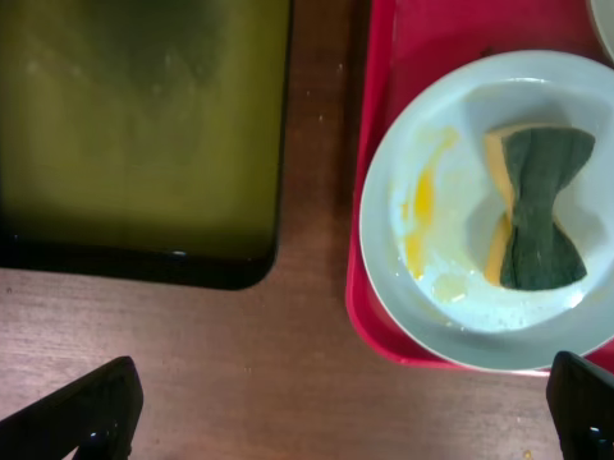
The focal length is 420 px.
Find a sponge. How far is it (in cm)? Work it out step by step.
Pixel: (539, 153)
Endpoints: (539, 124), (539, 289)
Apparent size = 289 − 124 = 165 px
True size ≈ 8.9 cm
Depth = focal length × true size ÷ apparent size = 420 × 8.9 ÷ 165 = 22.7 cm
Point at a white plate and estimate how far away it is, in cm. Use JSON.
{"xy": [495, 327], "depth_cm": 27.1}
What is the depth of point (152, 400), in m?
0.285
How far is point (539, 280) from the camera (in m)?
0.229
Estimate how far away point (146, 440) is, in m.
0.291
